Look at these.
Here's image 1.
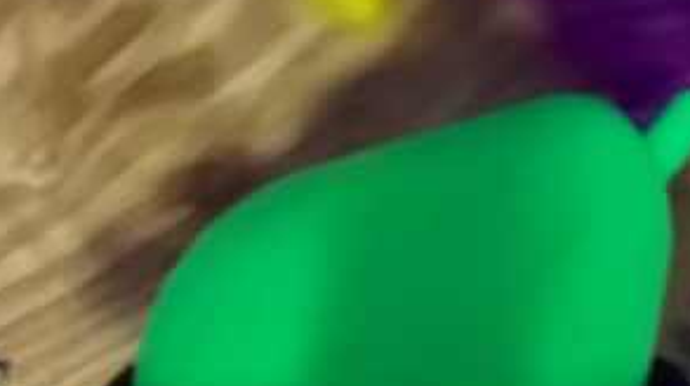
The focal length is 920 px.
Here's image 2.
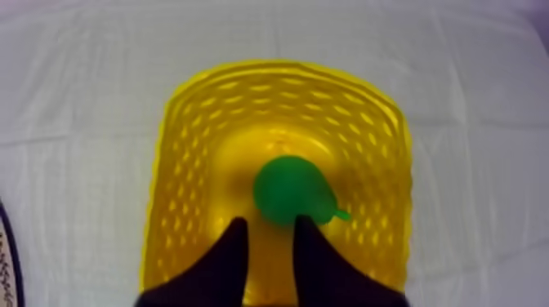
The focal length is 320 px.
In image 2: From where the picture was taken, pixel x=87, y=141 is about 29.7 cm away.
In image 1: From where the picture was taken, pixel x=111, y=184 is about 21.1 cm away.
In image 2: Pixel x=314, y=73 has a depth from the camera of 23.0 cm.
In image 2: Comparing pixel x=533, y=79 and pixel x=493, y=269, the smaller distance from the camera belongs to pixel x=493, y=269.
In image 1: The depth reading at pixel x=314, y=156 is 20.4 cm.
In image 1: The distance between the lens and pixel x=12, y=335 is 21.5 cm.
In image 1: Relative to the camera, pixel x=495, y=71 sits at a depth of 19.6 cm.
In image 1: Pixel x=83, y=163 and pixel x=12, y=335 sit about 4.7 cm from each other.
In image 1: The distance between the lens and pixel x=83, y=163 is 21.1 cm.
